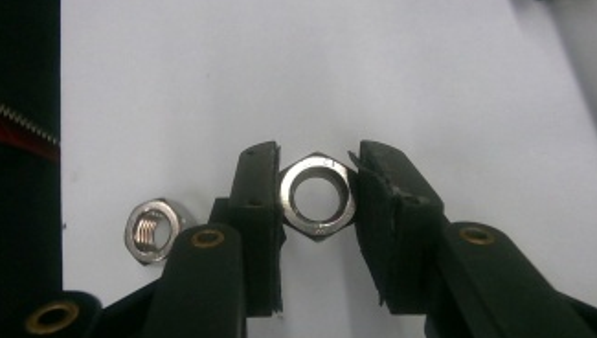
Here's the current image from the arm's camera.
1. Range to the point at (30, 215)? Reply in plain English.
The range from the camera to the point at (30, 215) is 177 millimetres.
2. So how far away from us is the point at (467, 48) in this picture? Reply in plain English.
The point at (467, 48) has a depth from the camera of 133 millimetres.
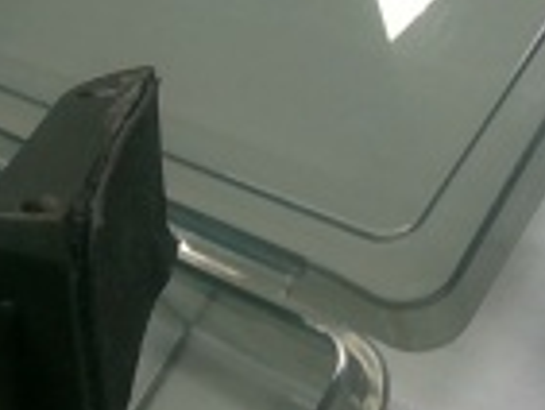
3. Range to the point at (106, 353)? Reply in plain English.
The range from the camera to the point at (106, 353) is 79 millimetres.
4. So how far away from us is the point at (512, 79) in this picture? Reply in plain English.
The point at (512, 79) has a depth from the camera of 150 millimetres.
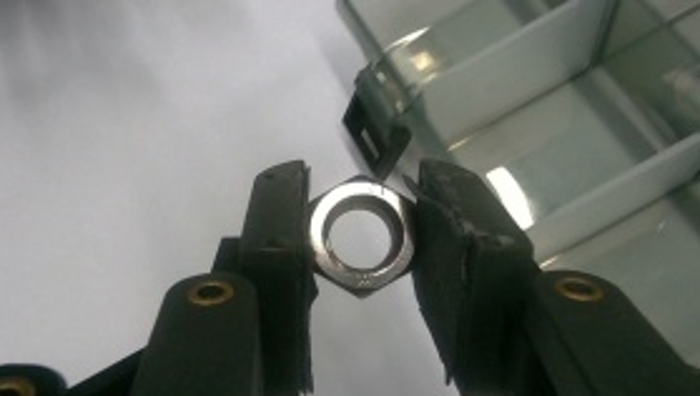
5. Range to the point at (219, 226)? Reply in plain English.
The range from the camera to the point at (219, 226) is 197 millimetres.
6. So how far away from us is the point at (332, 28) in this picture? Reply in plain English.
The point at (332, 28) has a depth from the camera of 217 millimetres.
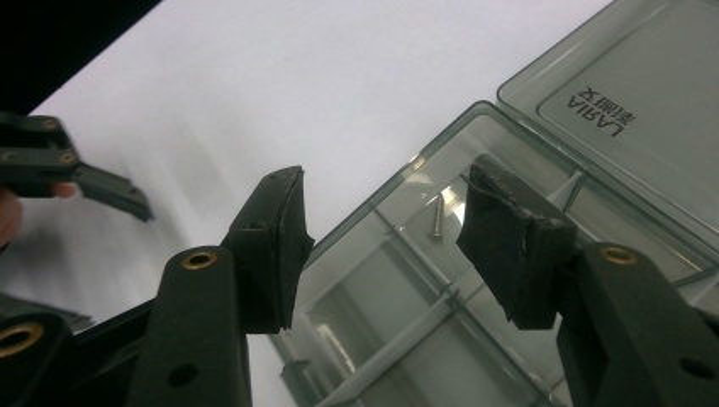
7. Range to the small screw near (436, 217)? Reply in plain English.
The range from the camera to the small screw near (436, 217) is 182 millimetres.
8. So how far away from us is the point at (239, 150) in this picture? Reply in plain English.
The point at (239, 150) has a depth from the camera of 242 millimetres.
